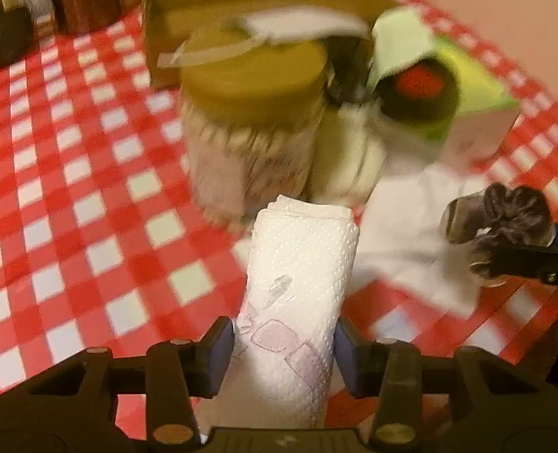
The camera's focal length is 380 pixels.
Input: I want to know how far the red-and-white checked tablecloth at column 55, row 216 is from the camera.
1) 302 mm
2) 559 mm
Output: 1
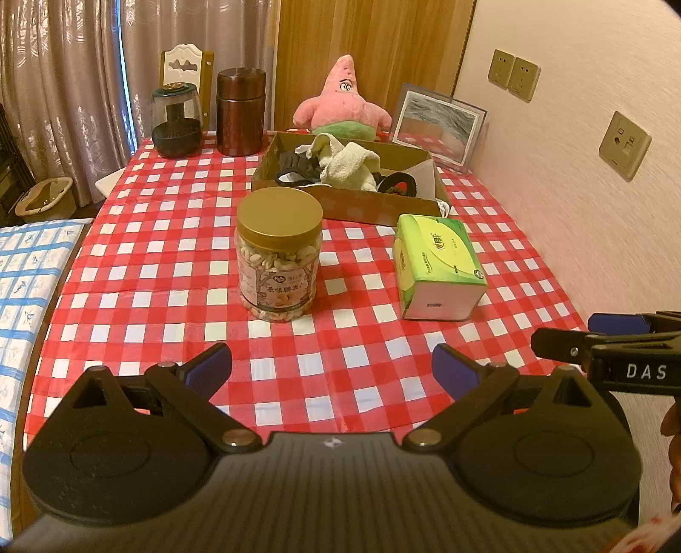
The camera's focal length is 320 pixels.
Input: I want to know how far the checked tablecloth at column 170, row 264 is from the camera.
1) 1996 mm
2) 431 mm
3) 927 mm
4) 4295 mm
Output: 2
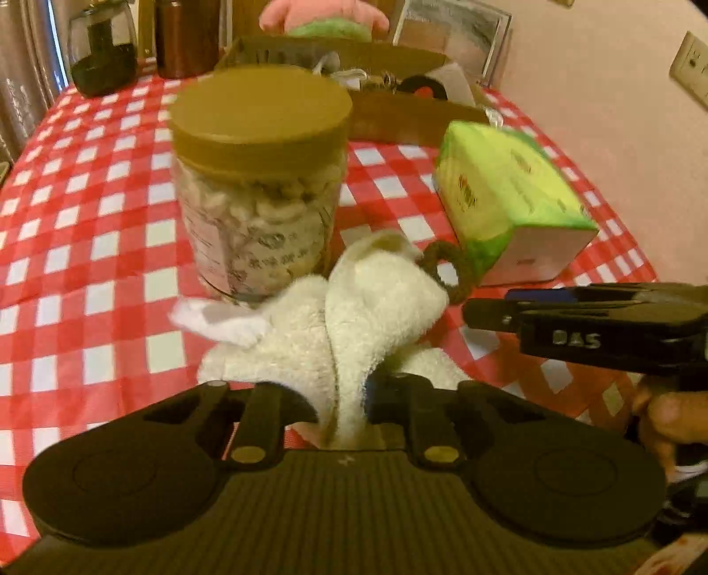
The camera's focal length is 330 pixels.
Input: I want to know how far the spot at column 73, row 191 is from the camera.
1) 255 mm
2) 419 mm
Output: 1
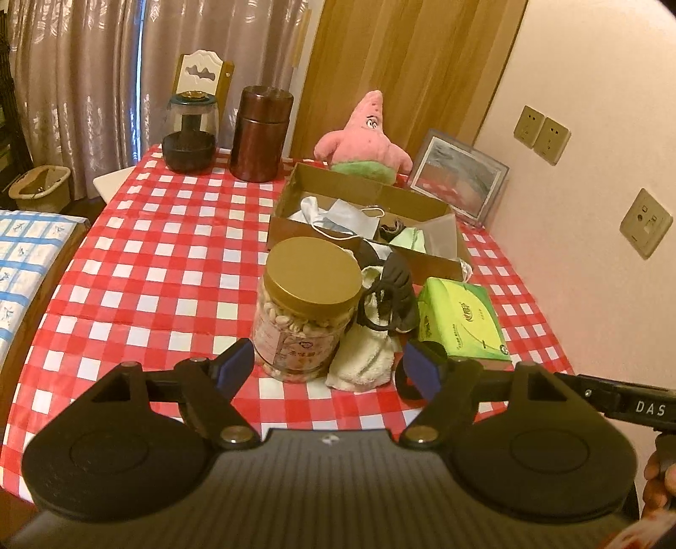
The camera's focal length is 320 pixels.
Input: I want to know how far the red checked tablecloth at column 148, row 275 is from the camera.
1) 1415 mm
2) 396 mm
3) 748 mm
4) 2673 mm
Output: 2
